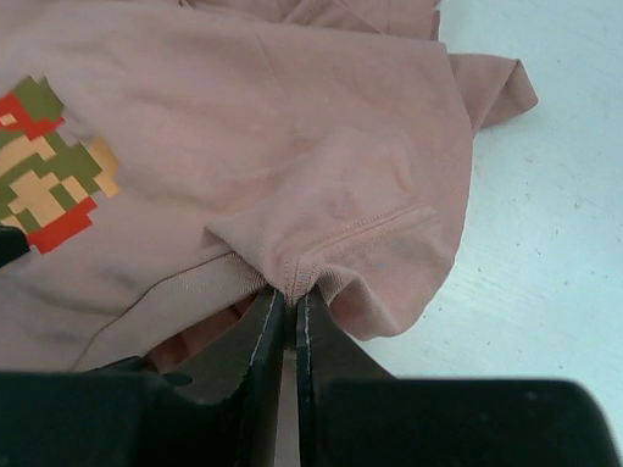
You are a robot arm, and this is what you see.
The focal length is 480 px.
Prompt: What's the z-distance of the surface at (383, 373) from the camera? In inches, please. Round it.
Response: Depth: 3 inches.

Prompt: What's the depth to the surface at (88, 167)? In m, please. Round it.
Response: Somewhere near 0.24 metres.

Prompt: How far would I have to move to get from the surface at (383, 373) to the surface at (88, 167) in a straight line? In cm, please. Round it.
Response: Around 21 centimetres.

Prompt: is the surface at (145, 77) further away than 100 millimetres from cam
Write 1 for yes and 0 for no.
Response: 1

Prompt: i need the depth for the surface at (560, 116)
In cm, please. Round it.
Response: It's about 30 centimetres away.

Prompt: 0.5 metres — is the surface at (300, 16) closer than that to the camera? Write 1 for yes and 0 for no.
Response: 1

